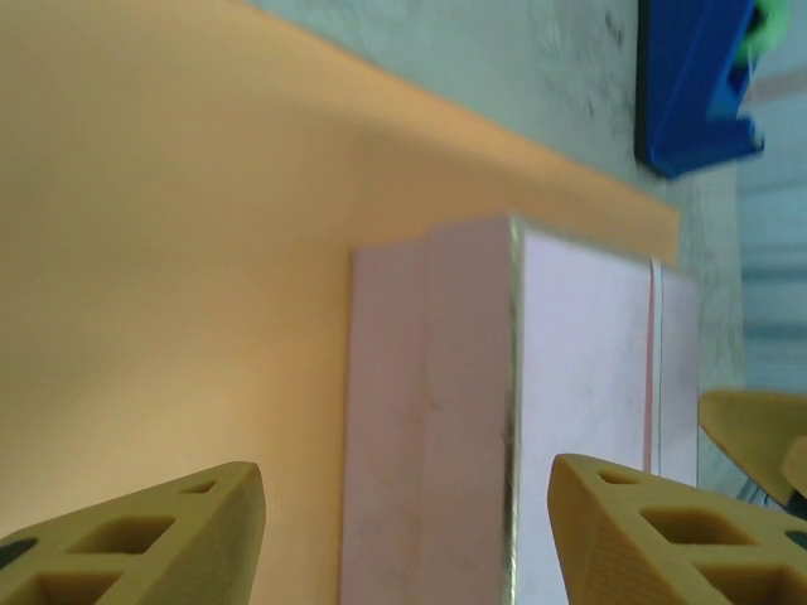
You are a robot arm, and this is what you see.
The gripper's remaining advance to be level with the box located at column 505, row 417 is 0.026 meters.
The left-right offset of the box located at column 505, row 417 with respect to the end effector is 0.025 meters to the right.
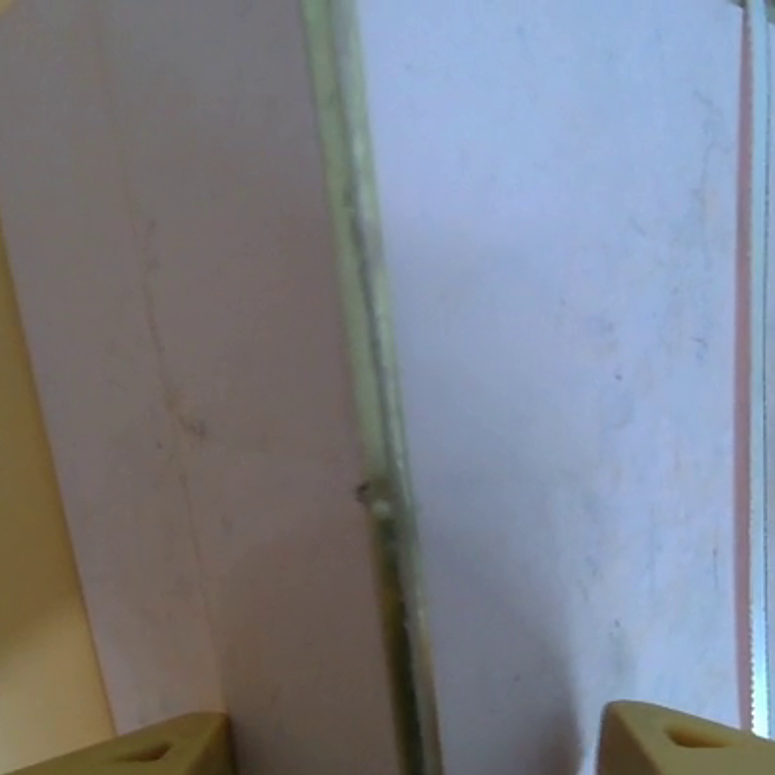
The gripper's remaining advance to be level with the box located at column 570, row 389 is 0.012 meters.
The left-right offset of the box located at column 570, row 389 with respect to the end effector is 0.018 meters to the right.
